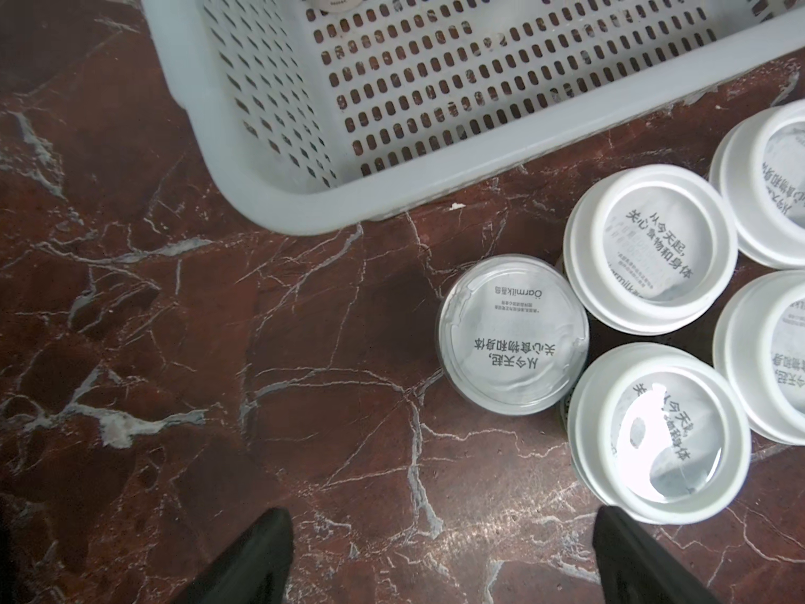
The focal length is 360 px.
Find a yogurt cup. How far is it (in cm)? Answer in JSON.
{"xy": [512, 327], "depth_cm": 17.4}
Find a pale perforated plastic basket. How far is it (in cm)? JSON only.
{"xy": [369, 108], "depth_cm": 23.7}
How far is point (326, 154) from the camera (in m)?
0.22
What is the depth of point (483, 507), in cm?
21.8
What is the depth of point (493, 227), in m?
0.24
